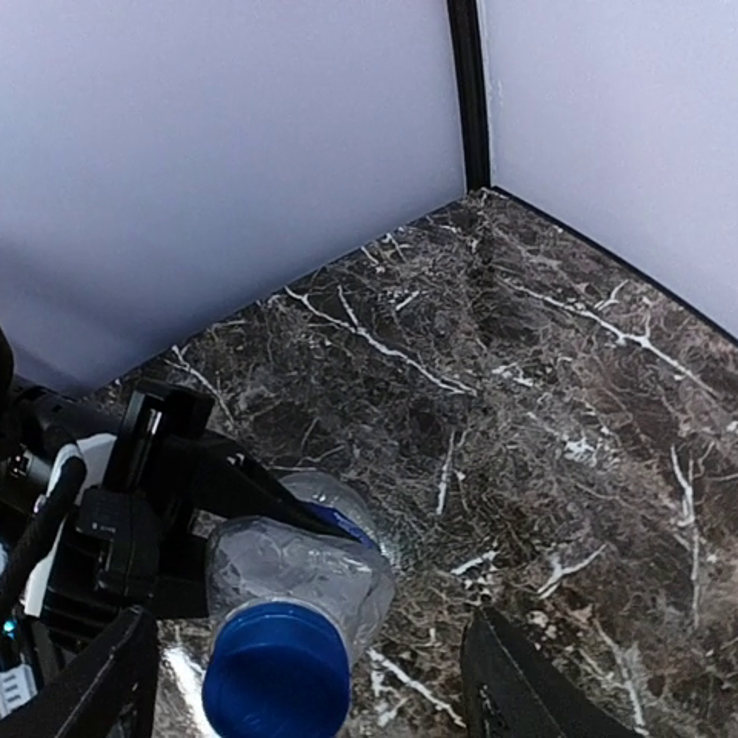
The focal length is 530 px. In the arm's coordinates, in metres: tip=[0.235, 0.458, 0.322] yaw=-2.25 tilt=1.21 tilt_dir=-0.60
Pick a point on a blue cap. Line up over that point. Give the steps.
Blue cap: pixel (275, 677)
Spot straight below the gripper: (312, 639)
Error right in the image ≈ -0.008 m
Error up in the image ≈ -0.008 m
Image right, in the arm's axes = (cos(yaw), sin(yaw)) = (cos(-2.25), sin(-2.25)) = (-0.628, -0.778)
Image up, in the arm's axes = (-sin(yaw), cos(yaw)) = (0.778, -0.628)
Move = error right * image right + error up * image up = -0.008 * (-0.628, -0.778) + (-0.008) * (0.778, -0.628) = (-0.001, 0.011) m
New position = tip + move = (0.235, 0.458) + (-0.001, 0.011) = (0.234, 0.469) m
Distance to move = sqrt((-0.001)^2 + 0.011^2) = 0.011 m
Lined up to begin with (within 0.02 m)? 0.011 < 0.02, so yes
